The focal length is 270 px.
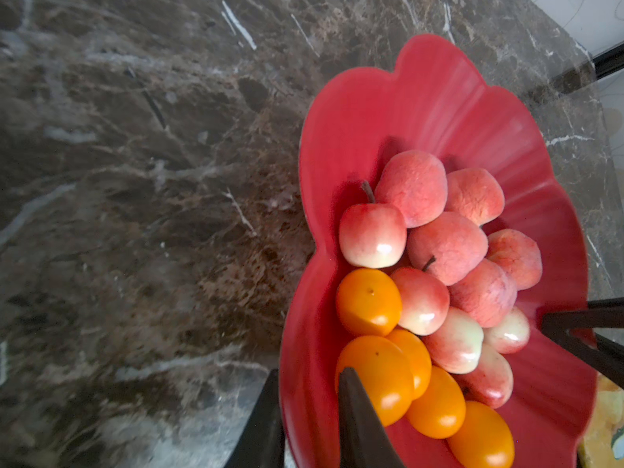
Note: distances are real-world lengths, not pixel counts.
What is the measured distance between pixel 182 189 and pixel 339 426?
10.7cm

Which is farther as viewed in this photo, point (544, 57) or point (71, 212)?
point (544, 57)

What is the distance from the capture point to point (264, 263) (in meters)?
0.133

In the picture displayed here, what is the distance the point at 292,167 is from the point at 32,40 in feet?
0.368

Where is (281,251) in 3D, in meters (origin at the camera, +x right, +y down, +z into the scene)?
(-0.016, 0.009, 0.139)

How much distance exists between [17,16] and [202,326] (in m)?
0.132

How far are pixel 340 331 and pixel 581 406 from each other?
175mm

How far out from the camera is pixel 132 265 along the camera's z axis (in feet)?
0.350

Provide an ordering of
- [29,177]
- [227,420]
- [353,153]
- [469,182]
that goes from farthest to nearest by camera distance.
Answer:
1. [469,182]
2. [353,153]
3. [227,420]
4. [29,177]

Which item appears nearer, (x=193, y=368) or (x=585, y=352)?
(x=193, y=368)

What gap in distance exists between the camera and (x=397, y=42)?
0.208m

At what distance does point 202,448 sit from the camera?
0.363 feet

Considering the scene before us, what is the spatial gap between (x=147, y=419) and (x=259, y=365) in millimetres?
46

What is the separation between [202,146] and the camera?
0.413ft

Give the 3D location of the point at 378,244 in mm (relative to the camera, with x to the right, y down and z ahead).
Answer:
(32, 5, 128)

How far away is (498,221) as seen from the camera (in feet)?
0.676

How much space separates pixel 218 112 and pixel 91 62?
0.166 feet

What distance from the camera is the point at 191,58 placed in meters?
0.128

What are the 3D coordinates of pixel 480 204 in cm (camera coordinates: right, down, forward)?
(10.6, -1.8, 16.8)

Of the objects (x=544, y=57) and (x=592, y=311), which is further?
(x=544, y=57)

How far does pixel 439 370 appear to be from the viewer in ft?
0.481

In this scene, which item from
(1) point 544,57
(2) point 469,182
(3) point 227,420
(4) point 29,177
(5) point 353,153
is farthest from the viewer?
(1) point 544,57

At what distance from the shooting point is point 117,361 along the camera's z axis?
0.331ft
